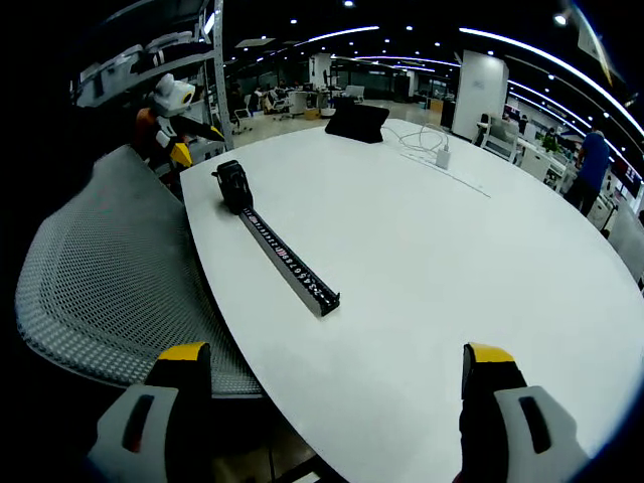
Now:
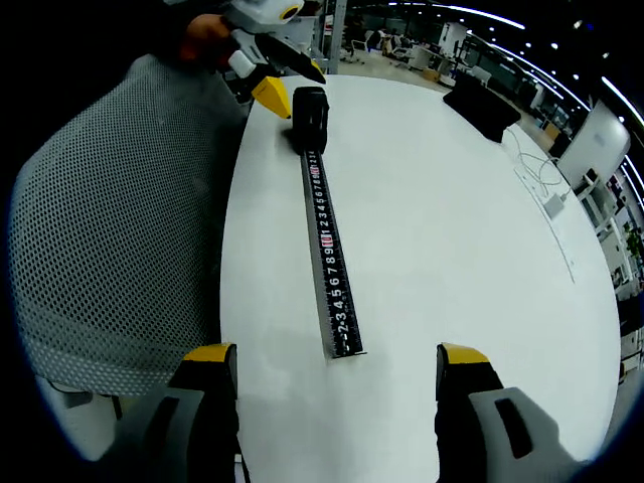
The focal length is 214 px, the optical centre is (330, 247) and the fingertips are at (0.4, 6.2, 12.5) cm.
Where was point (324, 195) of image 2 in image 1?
[266, 230]
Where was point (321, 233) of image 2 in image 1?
[275, 250]
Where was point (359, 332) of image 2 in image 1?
[329, 287]
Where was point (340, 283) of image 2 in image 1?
[302, 270]
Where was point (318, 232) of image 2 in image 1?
[273, 250]
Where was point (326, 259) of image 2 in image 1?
[286, 261]
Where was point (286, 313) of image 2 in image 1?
[273, 302]
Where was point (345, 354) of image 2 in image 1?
[330, 308]
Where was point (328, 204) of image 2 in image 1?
[272, 234]
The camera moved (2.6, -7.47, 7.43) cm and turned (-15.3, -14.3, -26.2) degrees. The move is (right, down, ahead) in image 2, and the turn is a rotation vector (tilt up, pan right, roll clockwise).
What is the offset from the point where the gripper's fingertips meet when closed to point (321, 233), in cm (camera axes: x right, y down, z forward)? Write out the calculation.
In image 1: (275, 250)
Lens distortion: small
Corrected for the turn = (275, 250) rotated by (15.3, 14.3, 26.2) degrees = (344, 181)
Shift in y = 181 - 233 = -52 px
Pixels from centre = 181 - 247 = -66 px
Depth = (focal length * move down - pixels from centre * move ahead) / shift = (214 * (-7.47) - (-66) * 7.43) / (-52) = (-1598.58 - (-490.38)) / (-52) = -1108.2 / (-52) = 21.3 cm
Right of the camera = (x - centre x) * depth / focal length = (321 - 330) * 21.3 / 214 = -0.9 cm
Down from the camera = (y - centre y) * depth / focal length = (233 - 247) * 21.3 / 214 = -1.4 cm
Offset = (right, down, depth) - fingertips = (-0.9, -1.4, 21.3) - (0.4, 6.2, 12.5) = (-1.3, -7.6, 8.8) cm
Would the fingertips close on that exact spot? no
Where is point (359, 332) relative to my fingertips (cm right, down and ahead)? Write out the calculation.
In image 1: (329, 287)
Lens distortion: small
Corrected for the turn = (329, 287) rotated by (15.3, 14.3, 26.2) degrees = (377, 239)
Shift in y = 239 - 332 = -93 px
Pixels from centre = 239 - 247 = -8 px
Depth = (focal length * move down - pixels from centre * move ahead) / shift = (214 * (-7.47) - (-8) * 7.43) / (-93) = (-1598.58 - (-59.44)) / (-93) = -1539.14 / (-93) = 16.5 cm
Right of the camera: about 2.4 cm
Down from the camera: about 7.0 cm
Offset = (right, down, depth) - fingertips = (2.4, 7.0, 16.5) - (0.4, 6.2, 12.5) = (2.0, 0.8, 4.0) cm
Would the fingertips close on that exact spot? no
